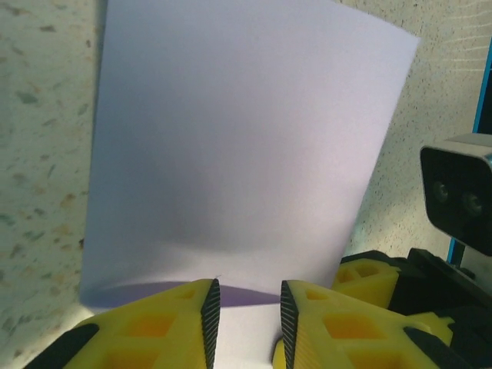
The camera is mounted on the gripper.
> how far do I still have to push forward to be even with the paper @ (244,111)
Give it in mm. Tell me briefly.
Estimated 45 mm.
> How much do I need to move up or down, in my own frame, to center the gripper on the paper? Give it in mm. Tell me briefly.
46 mm up relative to the gripper axis.
